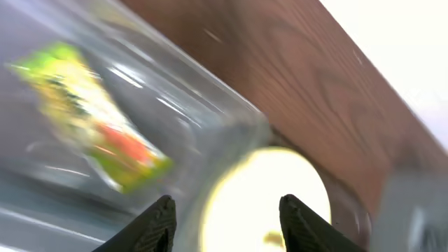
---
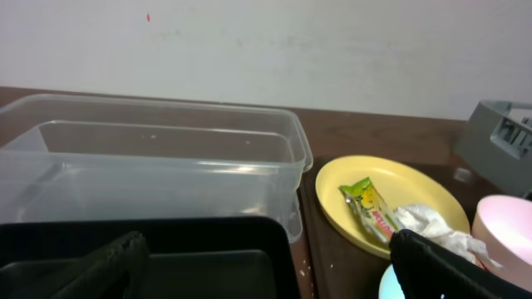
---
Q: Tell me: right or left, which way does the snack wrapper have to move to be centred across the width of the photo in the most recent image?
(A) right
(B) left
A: B
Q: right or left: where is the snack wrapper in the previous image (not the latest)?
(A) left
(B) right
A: A
